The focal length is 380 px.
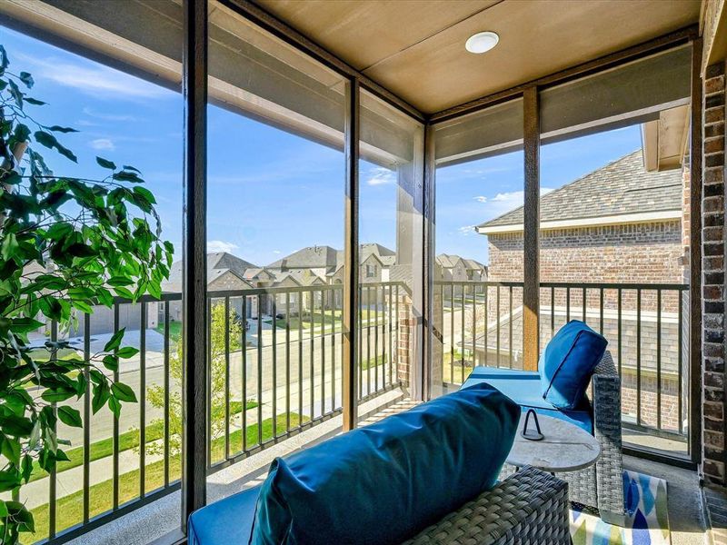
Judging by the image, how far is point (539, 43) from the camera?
243cm

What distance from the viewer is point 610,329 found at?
2871 millimetres

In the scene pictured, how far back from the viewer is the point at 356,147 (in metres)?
2.67

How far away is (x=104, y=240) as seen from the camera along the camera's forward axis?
39.7 inches

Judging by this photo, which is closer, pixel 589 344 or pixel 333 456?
pixel 333 456

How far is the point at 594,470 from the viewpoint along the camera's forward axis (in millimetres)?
1837

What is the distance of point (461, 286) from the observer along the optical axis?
131 inches

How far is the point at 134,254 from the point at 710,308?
9.01 ft

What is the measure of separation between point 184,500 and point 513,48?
3.20 m

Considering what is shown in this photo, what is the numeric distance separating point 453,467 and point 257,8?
235cm

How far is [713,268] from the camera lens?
2041 millimetres

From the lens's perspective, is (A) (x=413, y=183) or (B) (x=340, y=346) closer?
(B) (x=340, y=346)

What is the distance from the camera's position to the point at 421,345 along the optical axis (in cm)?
343

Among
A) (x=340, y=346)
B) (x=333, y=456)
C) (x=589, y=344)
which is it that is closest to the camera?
(x=333, y=456)

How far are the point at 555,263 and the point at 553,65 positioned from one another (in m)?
1.42

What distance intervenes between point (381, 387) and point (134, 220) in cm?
264

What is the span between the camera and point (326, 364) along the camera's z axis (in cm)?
288

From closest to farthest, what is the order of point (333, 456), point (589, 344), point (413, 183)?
point (333, 456), point (589, 344), point (413, 183)

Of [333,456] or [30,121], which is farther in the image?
[30,121]

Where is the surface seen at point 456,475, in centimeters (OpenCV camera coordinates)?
(19, 41, 77)

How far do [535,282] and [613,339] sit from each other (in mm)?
748

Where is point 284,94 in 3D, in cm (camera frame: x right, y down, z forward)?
(-48, -109, 231)

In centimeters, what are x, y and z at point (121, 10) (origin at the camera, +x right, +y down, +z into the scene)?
(-105, -114, 163)
